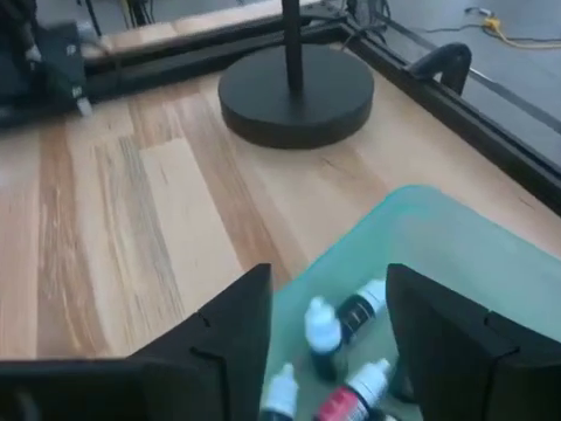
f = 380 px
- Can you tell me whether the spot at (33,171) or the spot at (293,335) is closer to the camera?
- the spot at (293,335)
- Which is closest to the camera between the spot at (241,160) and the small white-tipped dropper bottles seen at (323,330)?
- the small white-tipped dropper bottles seen at (323,330)
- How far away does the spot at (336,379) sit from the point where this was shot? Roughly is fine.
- 20 cm
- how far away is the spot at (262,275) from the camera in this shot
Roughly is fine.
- 10 cm
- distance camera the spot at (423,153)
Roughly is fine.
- 33 cm
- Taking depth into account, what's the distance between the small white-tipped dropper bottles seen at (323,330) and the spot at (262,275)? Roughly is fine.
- 10 cm
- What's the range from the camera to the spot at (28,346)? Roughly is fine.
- 23 cm
